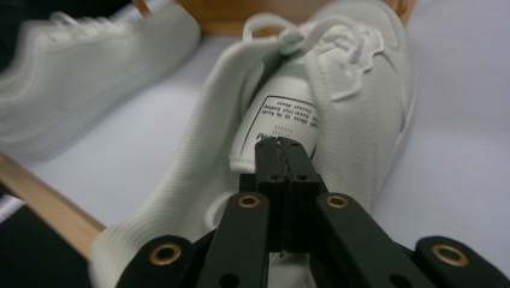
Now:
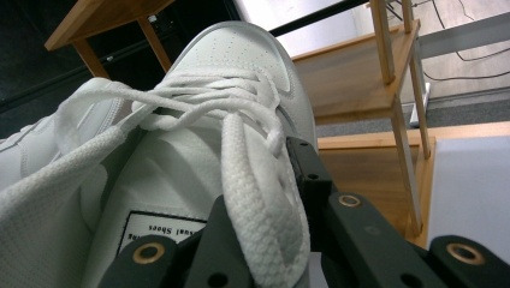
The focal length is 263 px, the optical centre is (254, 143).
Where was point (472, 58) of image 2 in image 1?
out of view
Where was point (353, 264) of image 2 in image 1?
on the gripper
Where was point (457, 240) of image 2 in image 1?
on the gripper
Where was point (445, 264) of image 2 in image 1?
on the gripper
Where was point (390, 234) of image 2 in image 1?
on the gripper
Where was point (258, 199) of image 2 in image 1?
moved
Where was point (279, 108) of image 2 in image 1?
moved
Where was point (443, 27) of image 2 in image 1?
out of view
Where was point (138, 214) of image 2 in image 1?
moved
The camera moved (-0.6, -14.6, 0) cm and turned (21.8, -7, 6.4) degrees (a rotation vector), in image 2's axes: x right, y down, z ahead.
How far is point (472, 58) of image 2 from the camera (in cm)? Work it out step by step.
Match in image 1: out of view, so can't triangulate
Depth ≈ 181.2 cm
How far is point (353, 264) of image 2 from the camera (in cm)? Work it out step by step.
Match in image 1: it moves with the camera, so can't triangulate
Depth ≈ 5.6 cm
